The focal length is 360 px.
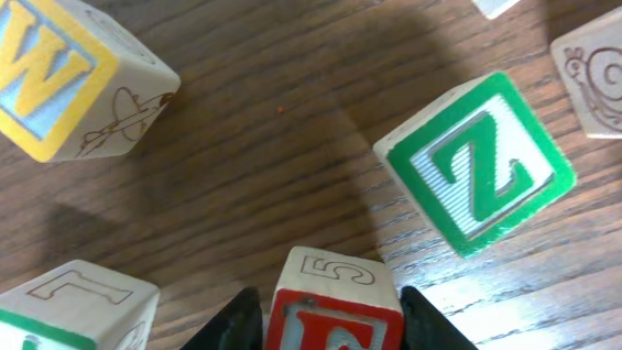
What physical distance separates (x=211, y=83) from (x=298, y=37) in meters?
0.028

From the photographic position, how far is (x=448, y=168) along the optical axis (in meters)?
0.074

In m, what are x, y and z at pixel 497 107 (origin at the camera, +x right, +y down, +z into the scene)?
(0.038, -0.014, 0.071)

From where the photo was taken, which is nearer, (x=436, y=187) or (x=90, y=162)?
(x=436, y=187)

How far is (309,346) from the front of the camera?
0.077 meters

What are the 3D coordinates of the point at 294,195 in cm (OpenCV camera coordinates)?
(-0.5, 0.6, 10.7)

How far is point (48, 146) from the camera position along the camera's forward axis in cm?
8.0

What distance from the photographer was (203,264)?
0.367 feet

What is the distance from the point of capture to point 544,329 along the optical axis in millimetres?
106

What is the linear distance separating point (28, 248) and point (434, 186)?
0.410 feet

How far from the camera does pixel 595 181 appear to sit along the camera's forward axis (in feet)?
0.327

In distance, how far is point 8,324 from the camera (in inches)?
3.36

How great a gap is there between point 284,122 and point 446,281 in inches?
2.68

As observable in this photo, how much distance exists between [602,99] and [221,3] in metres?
0.104

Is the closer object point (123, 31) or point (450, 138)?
point (450, 138)

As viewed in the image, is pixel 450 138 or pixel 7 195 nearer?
pixel 450 138

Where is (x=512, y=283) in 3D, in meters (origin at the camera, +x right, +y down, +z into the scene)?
(0.061, 0.033, 0.105)

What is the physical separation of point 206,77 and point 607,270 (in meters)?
0.132

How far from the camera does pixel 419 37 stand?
0.099 m

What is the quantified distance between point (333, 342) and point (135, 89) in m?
0.075

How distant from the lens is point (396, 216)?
0.346ft
